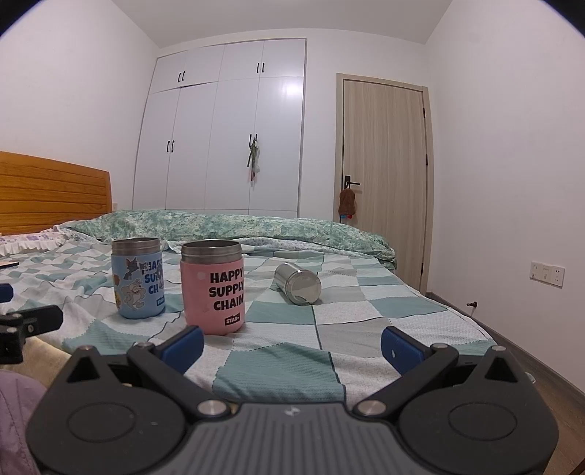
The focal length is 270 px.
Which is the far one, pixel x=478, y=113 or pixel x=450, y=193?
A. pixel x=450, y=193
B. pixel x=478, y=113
A.
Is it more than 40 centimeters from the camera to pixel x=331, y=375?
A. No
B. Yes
A.
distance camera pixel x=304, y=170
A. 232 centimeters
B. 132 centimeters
A.
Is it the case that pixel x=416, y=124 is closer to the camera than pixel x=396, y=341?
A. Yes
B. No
B.
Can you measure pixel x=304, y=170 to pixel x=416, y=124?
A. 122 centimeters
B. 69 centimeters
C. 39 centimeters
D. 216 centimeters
A.
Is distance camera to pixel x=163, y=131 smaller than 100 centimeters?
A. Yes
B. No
B.
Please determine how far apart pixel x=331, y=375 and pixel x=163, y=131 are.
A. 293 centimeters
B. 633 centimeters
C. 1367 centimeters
A.
